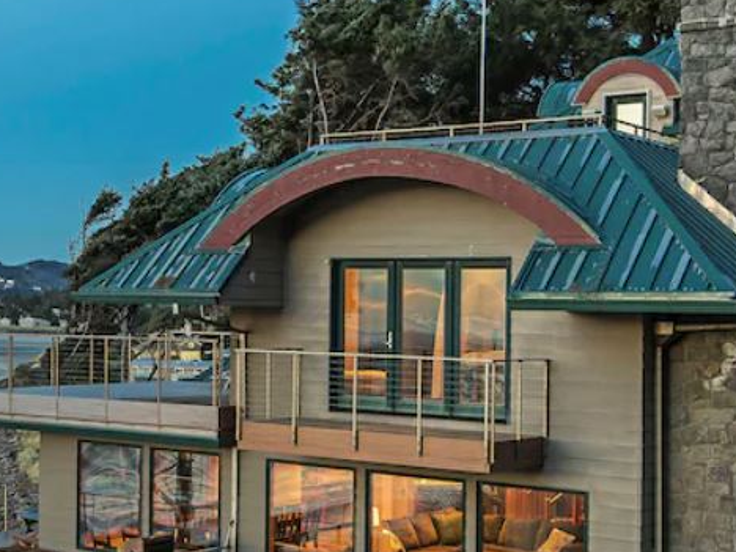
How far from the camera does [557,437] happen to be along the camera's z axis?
13.2 meters

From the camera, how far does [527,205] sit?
42.2 feet

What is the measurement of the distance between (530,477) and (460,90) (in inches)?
821

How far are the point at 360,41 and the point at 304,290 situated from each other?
19151 mm

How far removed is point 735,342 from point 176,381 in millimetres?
7583

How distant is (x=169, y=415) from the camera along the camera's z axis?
14.4 meters

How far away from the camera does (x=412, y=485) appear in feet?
45.4

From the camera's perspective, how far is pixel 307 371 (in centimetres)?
1455

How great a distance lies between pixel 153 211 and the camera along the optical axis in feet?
102

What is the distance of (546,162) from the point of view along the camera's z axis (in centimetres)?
1460

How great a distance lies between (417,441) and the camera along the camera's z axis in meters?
12.9

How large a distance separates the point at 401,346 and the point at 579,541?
9.03ft

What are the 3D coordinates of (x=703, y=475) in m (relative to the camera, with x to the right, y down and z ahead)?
(3.19, 1.95, 12.87)

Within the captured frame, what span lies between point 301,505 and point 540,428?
9.61 ft

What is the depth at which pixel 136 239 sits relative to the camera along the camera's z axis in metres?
31.2

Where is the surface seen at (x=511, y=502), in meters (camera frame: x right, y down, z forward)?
(1.46, 2.36, 13.42)

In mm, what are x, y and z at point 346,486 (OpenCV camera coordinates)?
(-247, 2361, 14171)

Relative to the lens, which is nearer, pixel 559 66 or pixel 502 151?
pixel 502 151

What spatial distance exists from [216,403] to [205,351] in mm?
6762

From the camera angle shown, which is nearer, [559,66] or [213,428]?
[213,428]
